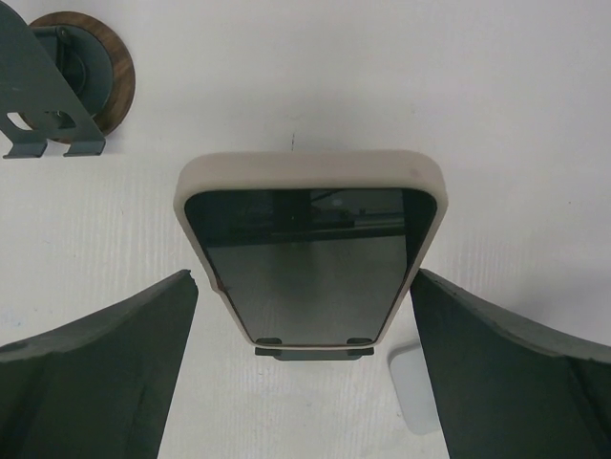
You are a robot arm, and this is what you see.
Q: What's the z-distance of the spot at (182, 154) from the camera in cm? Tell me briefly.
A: Relative to the camera, the spot at (182, 154) sits at a depth of 27.5cm.
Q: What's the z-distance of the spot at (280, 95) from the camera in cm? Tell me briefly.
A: Relative to the camera, the spot at (280, 95) sits at a depth of 27.0cm.
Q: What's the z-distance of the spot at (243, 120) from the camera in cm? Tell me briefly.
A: Relative to the camera, the spot at (243, 120) sits at a depth of 27.2cm.
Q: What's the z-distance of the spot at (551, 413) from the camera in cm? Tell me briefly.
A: Relative to the camera, the spot at (551, 413) sits at a depth of 6.5cm.
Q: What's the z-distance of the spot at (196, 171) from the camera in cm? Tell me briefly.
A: Relative to the camera, the spot at (196, 171) sits at a depth of 9.5cm.
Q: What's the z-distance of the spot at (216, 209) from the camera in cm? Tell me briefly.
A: Relative to the camera, the spot at (216, 209) sits at a depth of 10.0cm.
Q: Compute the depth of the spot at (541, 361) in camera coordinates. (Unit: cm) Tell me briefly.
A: In camera coordinates, the spot at (541, 361) has a depth of 6.7cm.
